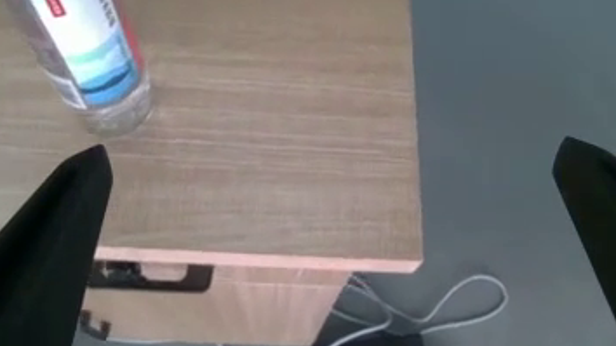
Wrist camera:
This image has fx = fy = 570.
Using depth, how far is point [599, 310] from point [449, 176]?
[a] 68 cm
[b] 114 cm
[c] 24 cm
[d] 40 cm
d
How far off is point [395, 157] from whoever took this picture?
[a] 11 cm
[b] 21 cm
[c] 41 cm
c
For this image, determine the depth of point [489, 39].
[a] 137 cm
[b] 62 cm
a
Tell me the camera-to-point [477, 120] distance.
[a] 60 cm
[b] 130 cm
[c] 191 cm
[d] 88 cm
b
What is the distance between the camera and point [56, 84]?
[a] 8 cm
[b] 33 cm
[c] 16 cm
b
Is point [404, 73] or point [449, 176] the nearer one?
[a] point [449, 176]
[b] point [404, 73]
b
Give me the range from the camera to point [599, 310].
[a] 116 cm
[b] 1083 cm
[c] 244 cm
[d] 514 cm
a
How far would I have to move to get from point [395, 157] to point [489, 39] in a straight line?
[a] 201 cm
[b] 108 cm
b
